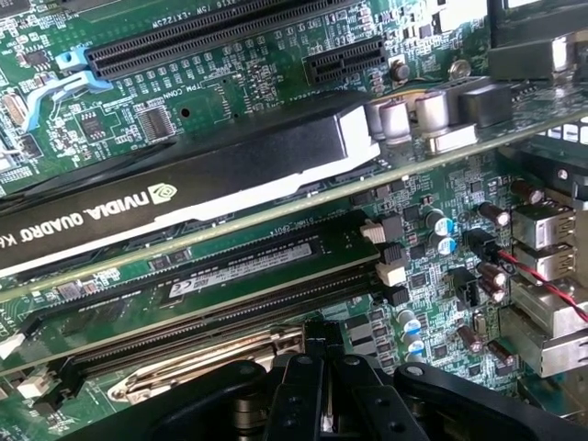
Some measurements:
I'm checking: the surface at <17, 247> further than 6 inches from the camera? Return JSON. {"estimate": false}
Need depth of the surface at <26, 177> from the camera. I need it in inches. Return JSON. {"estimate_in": 5.0}
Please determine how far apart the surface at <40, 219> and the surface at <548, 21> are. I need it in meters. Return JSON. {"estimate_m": 0.137}
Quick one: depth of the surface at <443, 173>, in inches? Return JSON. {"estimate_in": 5.7}
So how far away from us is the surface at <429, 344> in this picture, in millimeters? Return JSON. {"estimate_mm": 180}
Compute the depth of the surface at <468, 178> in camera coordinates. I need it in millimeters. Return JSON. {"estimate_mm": 148}
